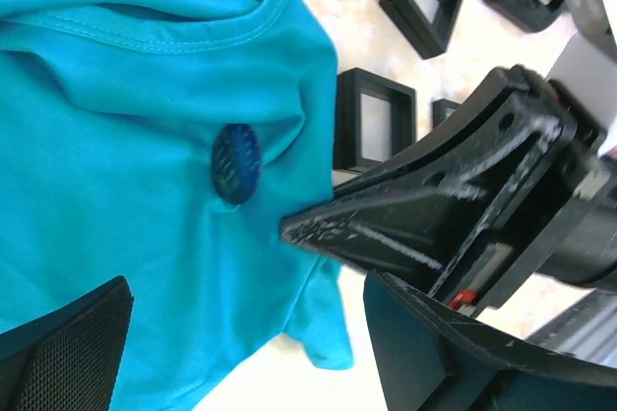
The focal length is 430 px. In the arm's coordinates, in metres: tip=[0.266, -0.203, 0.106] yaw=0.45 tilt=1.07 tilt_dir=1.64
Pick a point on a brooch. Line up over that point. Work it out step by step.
Brooch: at (235, 163)
Going straight down, the gripper lands at: (154, 275)
Gap right in the picture: about 0.033 m
Gap up in the picture: about 0.059 m
Picture right, in the arm's axes = (cos(yaw), sin(yaw)) = (cos(0.45), sin(0.45)) = (0.900, 0.435)
Picture up, in the arm's axes = (-sin(yaw), cos(yaw)) = (-0.435, 0.900)
Move = gap right * picture right + gap up * picture up = 0.033 * (0.900, 0.435) + 0.059 * (-0.435, 0.900) = (0.004, 0.067) m
New position = tip + move = (0.266, -0.203) + (0.004, 0.067) = (0.270, -0.136) m
Length of the move = sqrt(0.004^2 + 0.067^2) = 0.067 m
Lined up before the move (within 0.02 m)? 0.067 >= 0.02, so no
